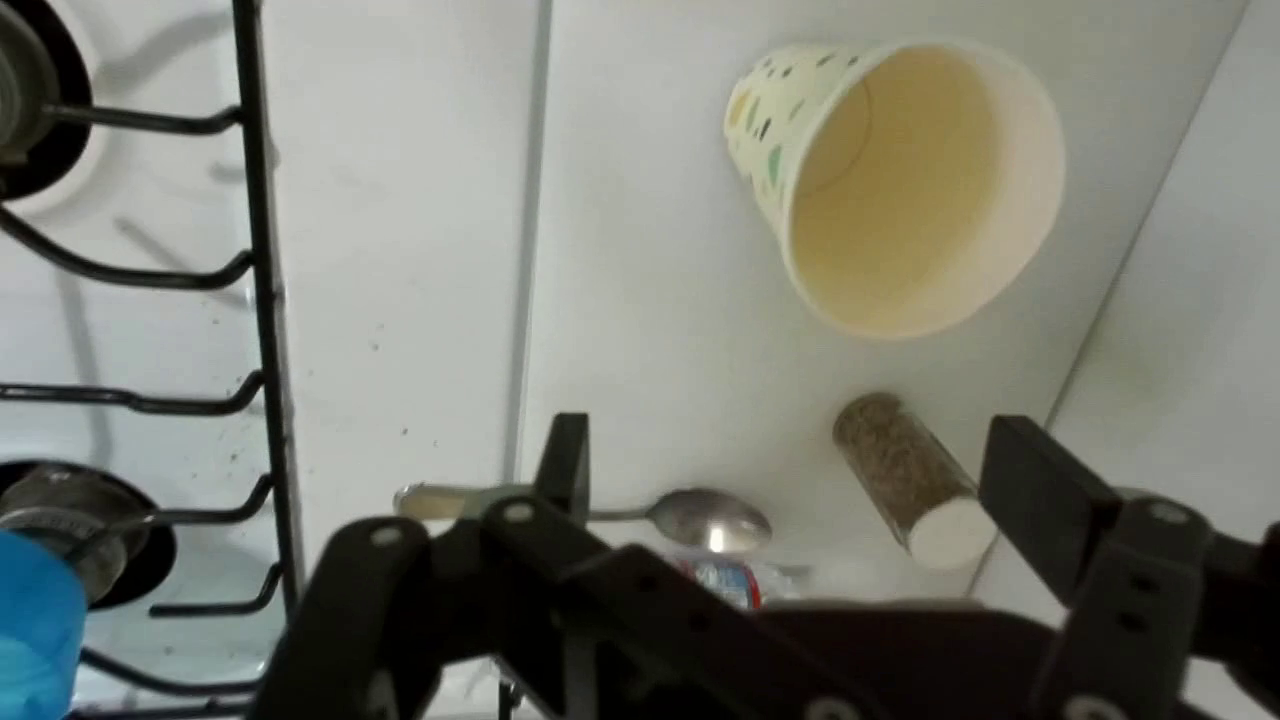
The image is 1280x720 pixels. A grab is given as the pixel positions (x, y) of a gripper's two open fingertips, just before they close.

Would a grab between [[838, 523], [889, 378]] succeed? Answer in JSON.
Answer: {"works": false, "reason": "slips"}

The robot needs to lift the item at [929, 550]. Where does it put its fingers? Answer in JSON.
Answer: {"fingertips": [[860, 523], [982, 453]]}

